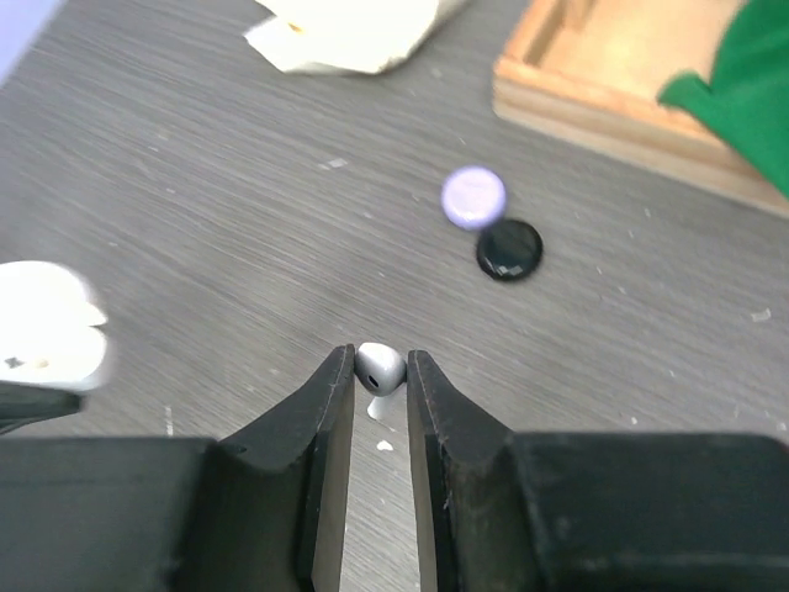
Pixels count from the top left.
Input: Jaw opening for the purple disc?
Output: 0.048 metres
Input: How much distance separates the camera from the purple disc?
Output: 0.367 metres
Input: Work out how far the purple disc seen at (x=472, y=194) is from the earbud seen at (x=379, y=366).
Output: 0.259 metres
